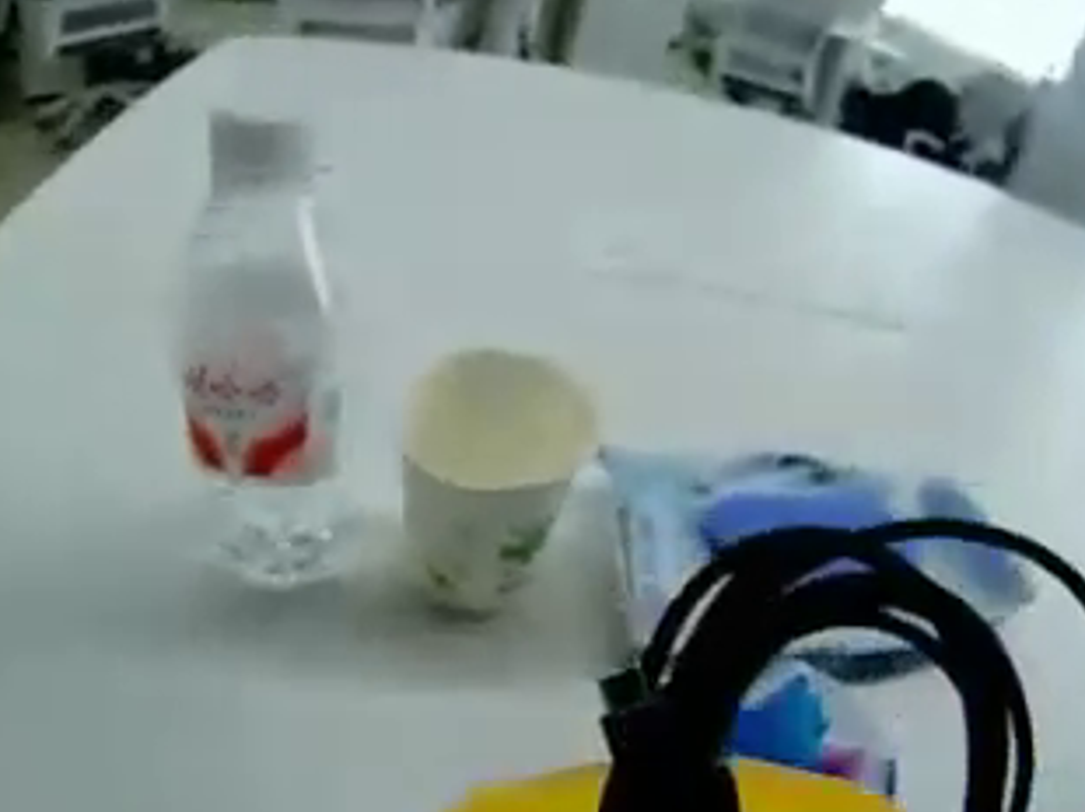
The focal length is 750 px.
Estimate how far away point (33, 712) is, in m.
0.184
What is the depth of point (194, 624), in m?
0.235
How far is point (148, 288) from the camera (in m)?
0.365
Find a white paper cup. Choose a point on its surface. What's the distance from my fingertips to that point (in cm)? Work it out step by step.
Where the fingertips would meet: at (631, 738), depth ≈ 12.4 cm
White paper cup: at (505, 428), depth ≈ 26.7 cm
Forward = object depth - fingertip depth = 26.7 - 12.4 = 14.3 cm
Right of the fingertips ≈ -4.8 cm
Down from the fingertips ≈ -5.9 cm
Total distance = √(forward² + right² + down²) = √(14.3² + (-4.8)² + (-5.9)²) = 16.2 cm
